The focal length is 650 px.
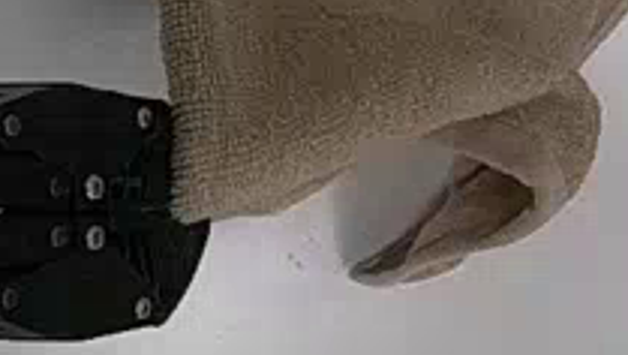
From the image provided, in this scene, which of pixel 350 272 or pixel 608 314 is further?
pixel 608 314

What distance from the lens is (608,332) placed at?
0.434 m

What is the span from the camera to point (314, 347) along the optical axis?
35.3 cm

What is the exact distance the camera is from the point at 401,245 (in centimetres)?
33.6

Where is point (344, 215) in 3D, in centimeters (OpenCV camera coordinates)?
(1.5, 1.8, 31.7)

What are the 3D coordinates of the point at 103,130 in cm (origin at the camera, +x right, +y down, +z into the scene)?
(-4.6, -1.0, 15.6)

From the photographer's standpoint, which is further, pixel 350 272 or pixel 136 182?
pixel 350 272

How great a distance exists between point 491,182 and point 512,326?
5.00 inches

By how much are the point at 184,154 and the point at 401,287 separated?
0.208 meters

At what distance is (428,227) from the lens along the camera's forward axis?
0.323m

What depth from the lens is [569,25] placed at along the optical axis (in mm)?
272

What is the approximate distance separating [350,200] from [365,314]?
0.247 feet

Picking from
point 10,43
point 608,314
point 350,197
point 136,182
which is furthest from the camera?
point 608,314

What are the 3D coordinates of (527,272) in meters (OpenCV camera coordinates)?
(0.128, 0.057, 0.376)

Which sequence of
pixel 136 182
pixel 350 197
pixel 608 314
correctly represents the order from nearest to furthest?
pixel 136 182, pixel 350 197, pixel 608 314

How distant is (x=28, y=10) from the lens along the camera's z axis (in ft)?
0.782

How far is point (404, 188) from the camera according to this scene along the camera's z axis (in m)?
0.319

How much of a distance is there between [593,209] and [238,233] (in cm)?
20.8

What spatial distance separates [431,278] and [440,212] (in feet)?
0.157

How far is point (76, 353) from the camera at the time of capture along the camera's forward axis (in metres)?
0.309

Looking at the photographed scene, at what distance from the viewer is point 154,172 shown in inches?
6.60

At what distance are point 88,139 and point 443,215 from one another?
205 mm
